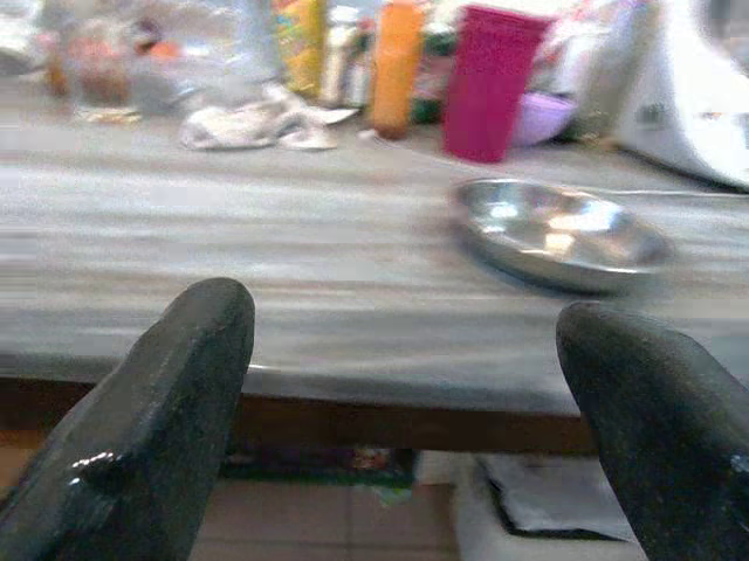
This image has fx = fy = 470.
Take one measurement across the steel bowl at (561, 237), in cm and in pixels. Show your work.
Physical size ≈ 13.8 cm
Edges: (454, 208), (664, 265)
Size in pixels = √((664 - 454)² + (265 - 208)²) = 218 px
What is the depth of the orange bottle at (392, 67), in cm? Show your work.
Physical size ≈ 4.7 cm
Edges: (374, 65), (416, 71)
Size in pixels = √((416 - 374)² + (71 - 65)²) = 42 px
Depth = focal length · physical size / size in pixels = 470 · 4.7 / 42 = 52.6 cm
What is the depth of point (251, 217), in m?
0.328
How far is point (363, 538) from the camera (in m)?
0.881
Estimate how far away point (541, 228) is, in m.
0.354
